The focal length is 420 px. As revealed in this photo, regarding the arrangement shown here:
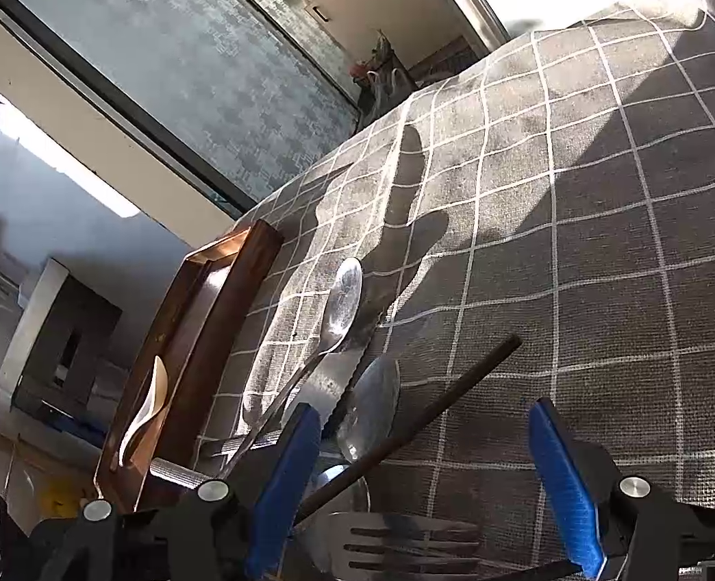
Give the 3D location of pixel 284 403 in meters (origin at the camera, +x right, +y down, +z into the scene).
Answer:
(-0.041, 0.062, 0.224)

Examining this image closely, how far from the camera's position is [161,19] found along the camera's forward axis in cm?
98.5

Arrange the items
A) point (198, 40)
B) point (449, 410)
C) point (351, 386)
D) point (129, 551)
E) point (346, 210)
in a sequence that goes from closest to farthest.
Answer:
point (129, 551)
point (449, 410)
point (351, 386)
point (346, 210)
point (198, 40)

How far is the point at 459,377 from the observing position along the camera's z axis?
0.503ft

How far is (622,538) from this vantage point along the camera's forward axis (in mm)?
57

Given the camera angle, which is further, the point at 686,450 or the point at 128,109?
the point at 128,109

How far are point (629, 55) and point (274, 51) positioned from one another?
1.556 metres

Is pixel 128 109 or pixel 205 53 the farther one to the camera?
pixel 205 53

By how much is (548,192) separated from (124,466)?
1.394 feet

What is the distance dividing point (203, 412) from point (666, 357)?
0.289 meters

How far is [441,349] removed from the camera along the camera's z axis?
0.167 m

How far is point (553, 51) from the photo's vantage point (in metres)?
0.220

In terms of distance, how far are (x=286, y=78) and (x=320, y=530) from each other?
1.576 meters

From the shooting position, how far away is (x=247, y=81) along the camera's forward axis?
4.042ft

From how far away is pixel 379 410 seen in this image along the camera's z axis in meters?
0.163

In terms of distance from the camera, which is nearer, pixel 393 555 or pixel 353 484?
pixel 393 555

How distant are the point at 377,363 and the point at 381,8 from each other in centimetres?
206.8

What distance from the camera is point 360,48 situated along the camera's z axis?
187.2 cm

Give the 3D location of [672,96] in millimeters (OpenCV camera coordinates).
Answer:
(147, -96, 144)

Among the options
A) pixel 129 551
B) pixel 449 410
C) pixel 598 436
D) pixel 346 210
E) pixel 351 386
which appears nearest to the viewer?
pixel 129 551

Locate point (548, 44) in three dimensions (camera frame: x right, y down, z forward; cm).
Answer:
(12.1, -16.7, 22.5)

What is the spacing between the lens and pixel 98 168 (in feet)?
2.245

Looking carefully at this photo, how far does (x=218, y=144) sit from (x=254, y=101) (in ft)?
0.925
